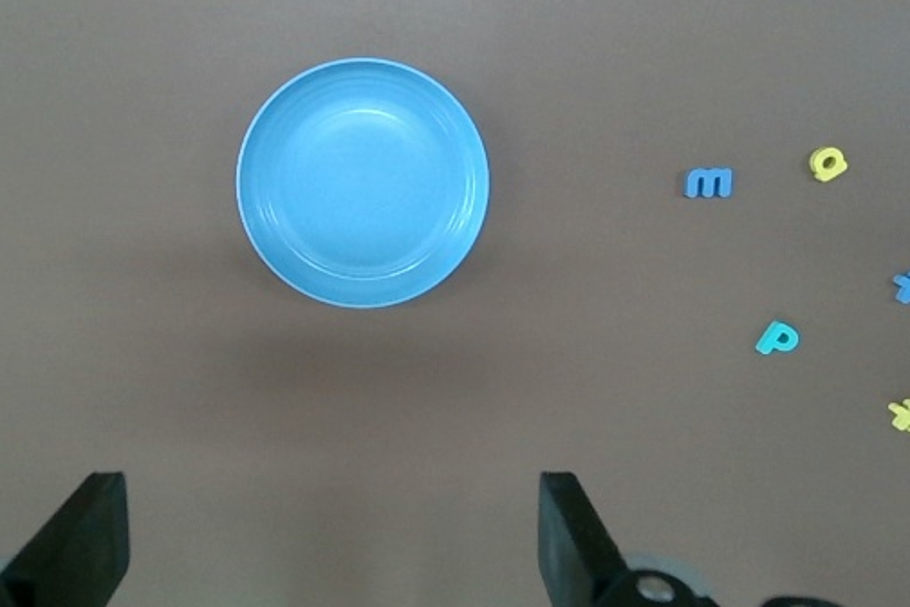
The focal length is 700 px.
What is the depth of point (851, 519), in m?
0.637
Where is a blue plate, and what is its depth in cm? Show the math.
Pixel: (363, 177)
Edges: (237, 182), (488, 182)
Size in pixels = 488 − 237 = 251 px
Real size ≈ 19.5 cm
Depth = focal length × real size ÷ size in pixels = 700 × 19.5 ÷ 251 = 54.4 cm
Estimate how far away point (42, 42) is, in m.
0.543
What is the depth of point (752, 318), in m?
0.598
